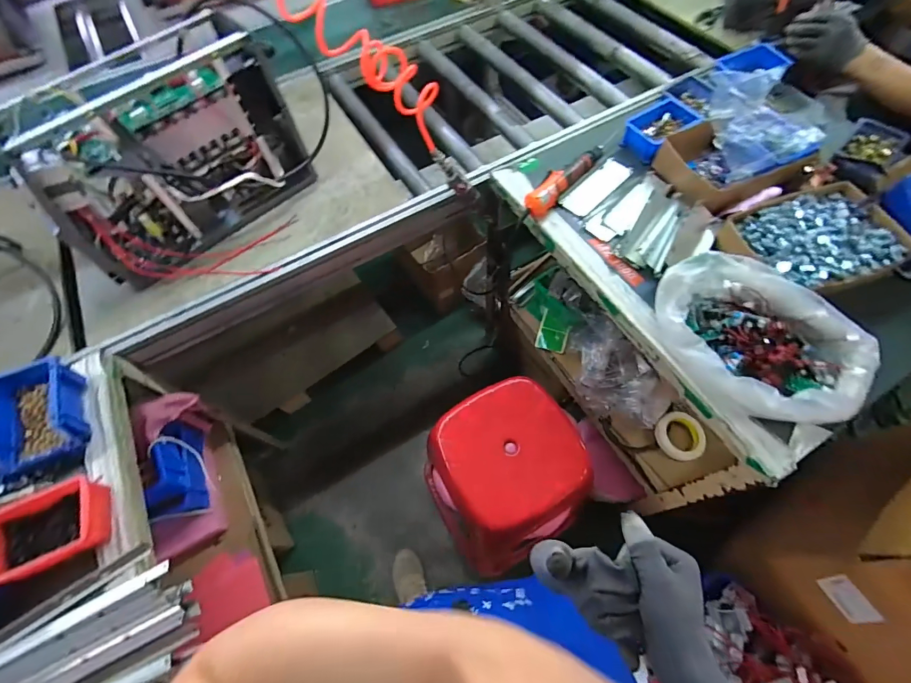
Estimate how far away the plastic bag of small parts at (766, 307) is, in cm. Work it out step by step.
Opposite edges: (660, 278), (863, 405)
Actual span across the line of sight ~ 38.5 cm
Span in pixels = sqrt((863 - 660)**2 + (405 - 278)**2) = 239 px
Focal length ~ 410 px
Distance = focal length * actual span / span in pixels = 410 * 38.5 / 239 = 66.0 cm
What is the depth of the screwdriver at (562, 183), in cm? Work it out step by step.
Opposite edges: (528, 215), (599, 147)
Actual span across the line of sight ~ 21.1 cm
Span in pixels = sqrt((599 - 528)**2 + (215 - 147)**2) = 98 px
Distance = focal length * actual span / span in pixels = 410 * 21.1 / 98 = 88.3 cm
